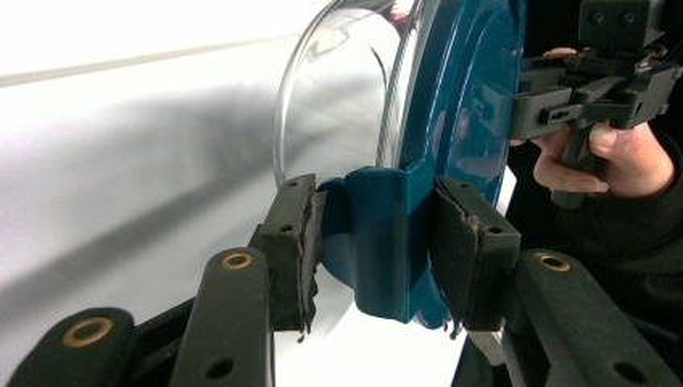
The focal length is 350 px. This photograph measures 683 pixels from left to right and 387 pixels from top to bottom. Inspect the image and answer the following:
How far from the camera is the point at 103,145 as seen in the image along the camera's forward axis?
163 millimetres

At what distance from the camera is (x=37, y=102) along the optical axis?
0.153 m

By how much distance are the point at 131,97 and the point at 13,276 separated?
99 mm

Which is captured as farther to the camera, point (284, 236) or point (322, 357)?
point (322, 357)

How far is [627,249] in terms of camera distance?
0.944 ft

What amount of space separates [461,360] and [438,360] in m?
0.043

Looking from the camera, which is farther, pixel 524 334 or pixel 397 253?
pixel 397 253

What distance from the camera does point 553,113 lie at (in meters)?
0.183

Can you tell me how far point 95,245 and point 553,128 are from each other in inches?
9.11

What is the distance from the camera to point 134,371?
0.057 m

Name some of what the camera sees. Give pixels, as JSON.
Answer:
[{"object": "clear bowl wall", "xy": [339, 104]}]

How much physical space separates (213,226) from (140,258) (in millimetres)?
37

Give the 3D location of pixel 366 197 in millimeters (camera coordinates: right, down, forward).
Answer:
(7, 1, 95)

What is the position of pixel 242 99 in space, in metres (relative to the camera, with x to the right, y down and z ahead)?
(-0.066, -0.063, 0.232)

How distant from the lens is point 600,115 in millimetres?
188

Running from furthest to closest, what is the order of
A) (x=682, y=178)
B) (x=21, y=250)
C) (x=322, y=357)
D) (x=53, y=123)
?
(x=682, y=178) → (x=322, y=357) → (x=53, y=123) → (x=21, y=250)

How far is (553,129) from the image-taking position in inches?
7.59

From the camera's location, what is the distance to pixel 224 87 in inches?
8.91
